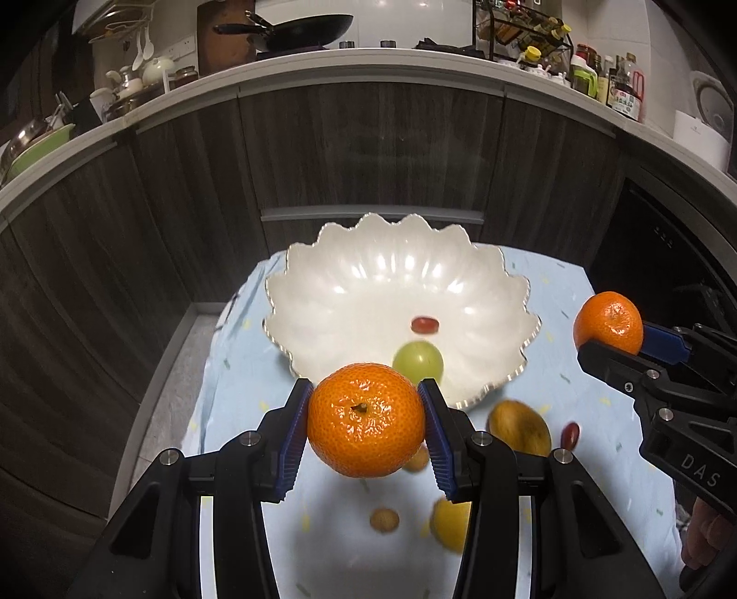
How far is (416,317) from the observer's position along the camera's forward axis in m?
0.309

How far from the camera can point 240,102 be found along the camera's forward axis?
1.494ft

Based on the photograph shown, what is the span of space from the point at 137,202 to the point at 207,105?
35.8cm

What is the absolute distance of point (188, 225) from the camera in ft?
2.262

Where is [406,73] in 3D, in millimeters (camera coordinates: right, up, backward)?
(85, 486, -414)

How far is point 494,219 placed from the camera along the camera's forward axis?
653 millimetres

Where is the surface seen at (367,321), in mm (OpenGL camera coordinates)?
(3, -9, -327)

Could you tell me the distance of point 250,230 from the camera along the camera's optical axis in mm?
712

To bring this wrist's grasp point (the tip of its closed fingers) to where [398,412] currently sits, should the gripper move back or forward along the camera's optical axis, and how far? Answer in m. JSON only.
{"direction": "back", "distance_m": 0.039}

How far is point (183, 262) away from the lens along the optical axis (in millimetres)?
792

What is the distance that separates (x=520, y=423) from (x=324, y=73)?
661 mm

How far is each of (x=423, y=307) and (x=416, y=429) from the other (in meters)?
0.260

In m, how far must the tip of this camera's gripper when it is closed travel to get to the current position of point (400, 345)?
0.175

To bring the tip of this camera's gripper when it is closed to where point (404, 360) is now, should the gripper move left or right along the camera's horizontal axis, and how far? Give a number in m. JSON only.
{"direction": "right", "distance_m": 0.034}

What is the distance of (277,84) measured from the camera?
0.431 m

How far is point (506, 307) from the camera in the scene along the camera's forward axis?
293mm

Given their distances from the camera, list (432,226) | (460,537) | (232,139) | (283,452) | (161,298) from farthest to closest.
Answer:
(161,298), (432,226), (232,139), (460,537), (283,452)

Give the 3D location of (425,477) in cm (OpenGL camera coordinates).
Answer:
(5.2, -13.9, -21.0)

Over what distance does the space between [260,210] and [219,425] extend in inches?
23.25

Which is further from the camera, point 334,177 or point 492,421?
point 334,177

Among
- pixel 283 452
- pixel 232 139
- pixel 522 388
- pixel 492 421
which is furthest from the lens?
pixel 232 139

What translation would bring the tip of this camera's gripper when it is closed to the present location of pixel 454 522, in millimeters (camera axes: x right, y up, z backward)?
(62, -107, -17)

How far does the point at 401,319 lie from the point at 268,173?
0.514 m

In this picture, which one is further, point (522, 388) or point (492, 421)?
point (522, 388)

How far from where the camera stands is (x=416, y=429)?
0.092 meters

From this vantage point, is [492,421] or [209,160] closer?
[492,421]
